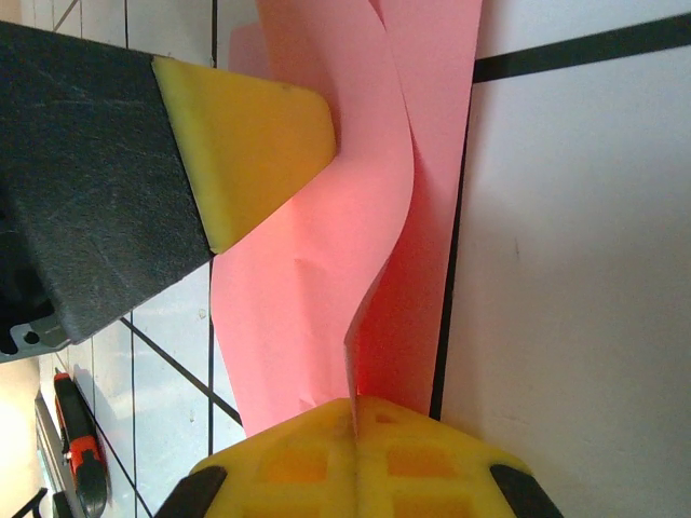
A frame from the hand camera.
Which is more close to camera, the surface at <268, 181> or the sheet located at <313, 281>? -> The surface at <268, 181>
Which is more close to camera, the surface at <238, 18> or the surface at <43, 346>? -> The surface at <43, 346>
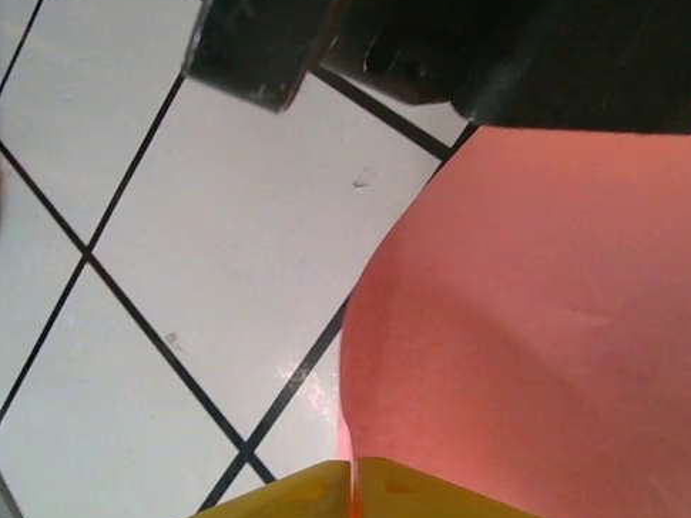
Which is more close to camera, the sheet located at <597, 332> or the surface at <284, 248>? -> The sheet located at <597, 332>
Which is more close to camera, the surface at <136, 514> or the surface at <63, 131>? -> The surface at <136, 514>
